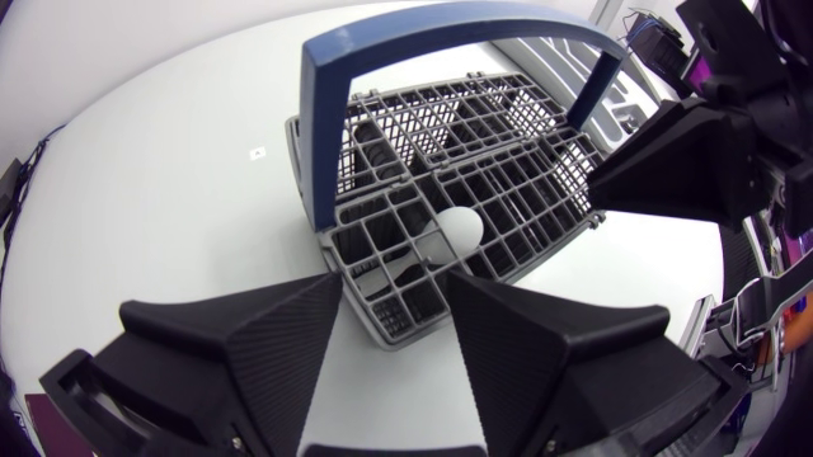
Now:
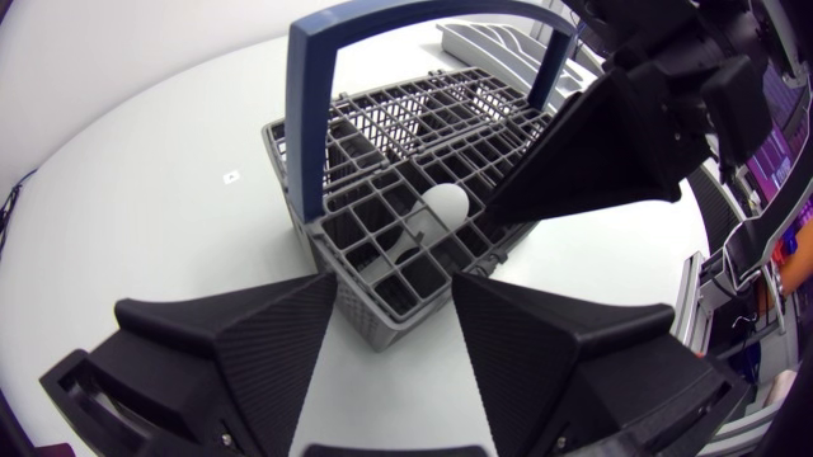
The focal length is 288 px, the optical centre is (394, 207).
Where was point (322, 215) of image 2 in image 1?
[333, 226]
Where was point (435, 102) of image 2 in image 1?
[468, 109]
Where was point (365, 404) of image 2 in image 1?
[355, 397]
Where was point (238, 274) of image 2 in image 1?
[252, 255]
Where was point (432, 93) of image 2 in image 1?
[467, 98]
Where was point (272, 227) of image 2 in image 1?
[291, 211]
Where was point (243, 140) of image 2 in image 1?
[272, 117]
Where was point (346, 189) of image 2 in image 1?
[361, 201]
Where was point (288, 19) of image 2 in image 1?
out of view
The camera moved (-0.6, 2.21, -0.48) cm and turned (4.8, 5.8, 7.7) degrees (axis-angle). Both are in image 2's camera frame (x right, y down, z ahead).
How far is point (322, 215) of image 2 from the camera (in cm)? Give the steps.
Match in image 1: (333, 226)
Lens distortion: small
With the camera's turn undone = (333, 226) rotated by (-4.8, -5.8, -7.7) degrees = (306, 262)
Parallax in y = 262 - 215 = 47 px
Pixels from centre = 262 - 207 = 55 px
Depth = (focal length * move down - pixels from centre * move ahead) / parallax = (288 * 2.21 - 55 * (-0.48)) / 47 = (636.48 - (-26.4)) / 47 = 662.88 / 47 = 14.1 cm
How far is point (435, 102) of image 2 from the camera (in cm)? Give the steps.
Match in image 1: (468, 109)
Lens distortion: small
With the camera's turn undone = (468, 109) rotated by (-4.8, -5.8, -7.7) degrees = (425, 130)
Parallax in y = 130 - 102 = 28 px
Pixels from centre = 130 - 207 = -77 px
Depth = (focal length * move down - pixels from centre * move ahead) / parallax = (288 * 2.21 - (-77) * (-0.48)) / 28 = (636.48 - 36.96) / 28 = 599.52 / 28 = 21.4 cm
